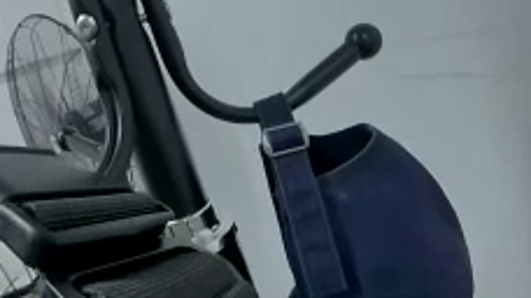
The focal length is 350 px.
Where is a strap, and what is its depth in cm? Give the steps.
Pixel: (287, 143)
Edges: (272, 95), (324, 296)
Apparent span = sqrt((324 - 272)**2 + (296 - 95)**2) = 208 px
Real span ~ 10.9 cm
Distance from the camera = focal length * real span / apparent span = 350 * 10.9 / 208 = 18.3 cm
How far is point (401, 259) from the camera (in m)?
0.16
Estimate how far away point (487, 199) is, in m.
0.43
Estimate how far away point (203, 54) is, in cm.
98.7
